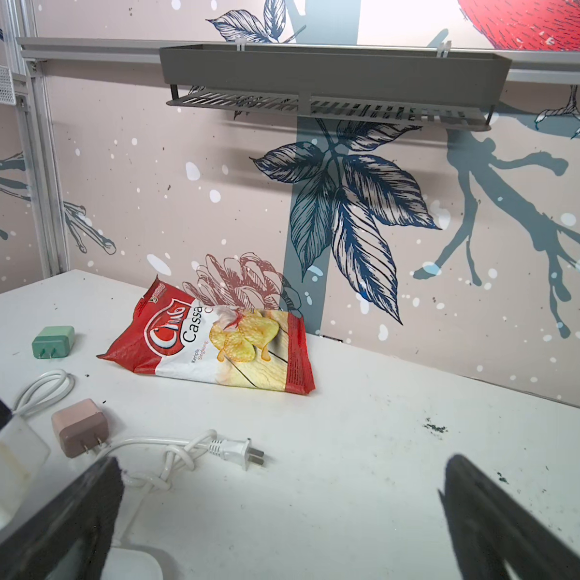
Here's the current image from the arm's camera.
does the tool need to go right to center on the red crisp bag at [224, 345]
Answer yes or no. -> No
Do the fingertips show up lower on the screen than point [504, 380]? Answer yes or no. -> Yes
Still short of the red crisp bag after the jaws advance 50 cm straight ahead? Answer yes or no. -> No
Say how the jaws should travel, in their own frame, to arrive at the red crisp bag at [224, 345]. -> 7.8 cm left, then 19.1 cm down, then 31.4 cm forward
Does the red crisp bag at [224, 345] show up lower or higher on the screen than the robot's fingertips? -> Higher
